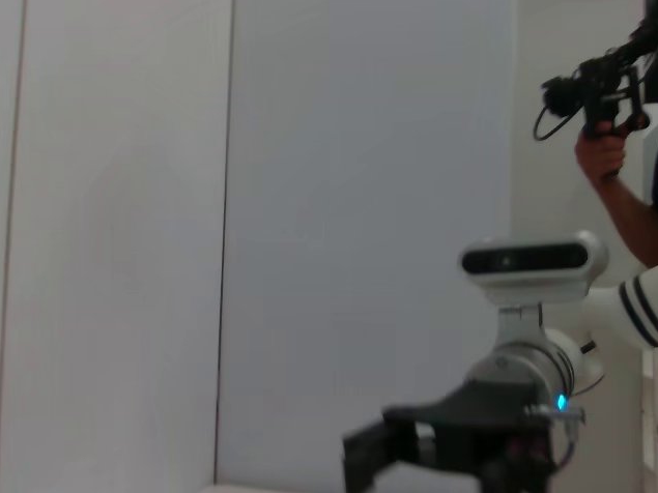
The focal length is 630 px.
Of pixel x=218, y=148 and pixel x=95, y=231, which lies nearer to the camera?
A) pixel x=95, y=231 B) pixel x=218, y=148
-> A
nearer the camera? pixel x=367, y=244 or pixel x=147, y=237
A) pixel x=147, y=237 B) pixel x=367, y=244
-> A
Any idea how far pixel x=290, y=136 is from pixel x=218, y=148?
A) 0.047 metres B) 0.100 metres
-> B
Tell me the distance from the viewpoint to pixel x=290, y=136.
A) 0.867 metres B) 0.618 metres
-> A
